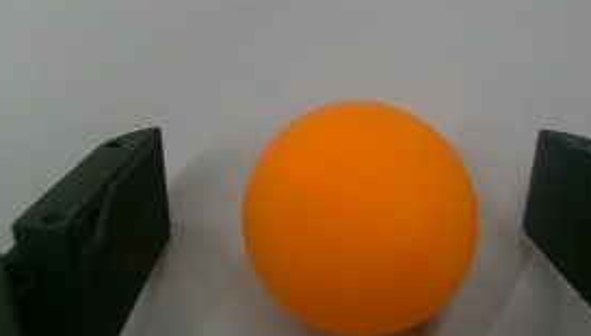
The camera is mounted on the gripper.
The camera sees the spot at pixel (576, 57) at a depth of 125 mm.
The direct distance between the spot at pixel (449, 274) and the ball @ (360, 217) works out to 18 mm.
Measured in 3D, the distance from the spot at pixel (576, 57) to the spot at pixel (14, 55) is 150 mm.
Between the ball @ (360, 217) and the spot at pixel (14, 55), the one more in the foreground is the ball @ (360, 217).
